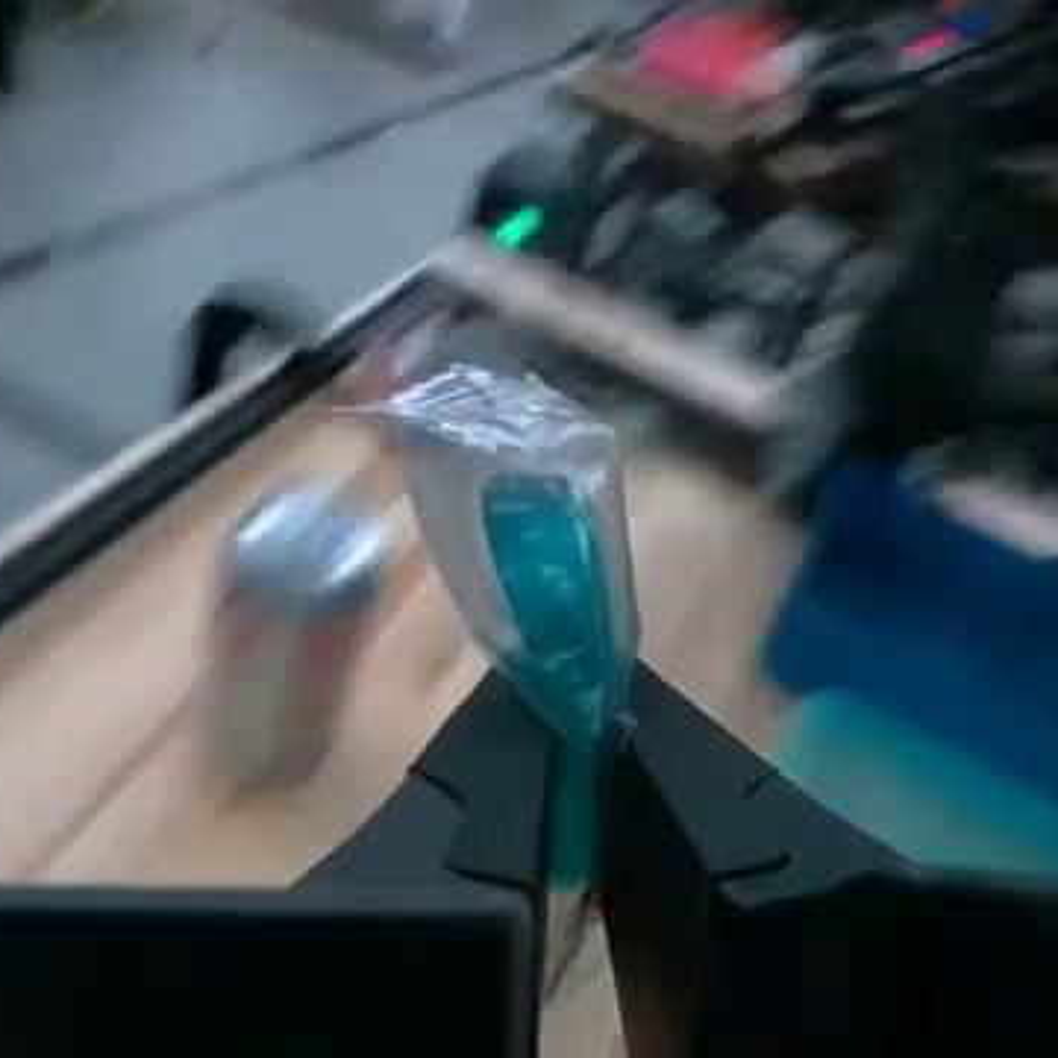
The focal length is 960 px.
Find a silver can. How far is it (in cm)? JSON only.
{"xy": [307, 548], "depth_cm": 35.3}
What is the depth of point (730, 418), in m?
0.771
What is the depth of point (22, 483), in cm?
175.7
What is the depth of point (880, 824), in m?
0.501
